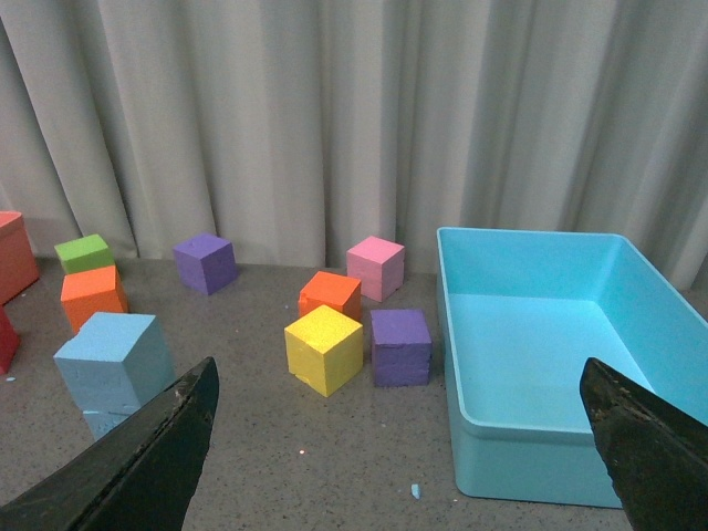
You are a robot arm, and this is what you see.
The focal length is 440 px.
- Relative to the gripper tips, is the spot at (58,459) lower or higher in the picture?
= lower
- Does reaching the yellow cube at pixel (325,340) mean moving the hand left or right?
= left
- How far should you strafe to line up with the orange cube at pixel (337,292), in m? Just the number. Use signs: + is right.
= -0.029
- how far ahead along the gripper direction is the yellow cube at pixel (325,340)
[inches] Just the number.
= 10.9
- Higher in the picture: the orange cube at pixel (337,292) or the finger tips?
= the orange cube at pixel (337,292)
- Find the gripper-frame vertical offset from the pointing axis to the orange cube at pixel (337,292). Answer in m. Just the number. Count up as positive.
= -0.214
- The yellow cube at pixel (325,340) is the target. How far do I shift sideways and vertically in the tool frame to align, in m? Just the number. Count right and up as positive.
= -0.038, -0.215
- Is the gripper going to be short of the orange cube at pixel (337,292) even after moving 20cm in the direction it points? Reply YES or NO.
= YES
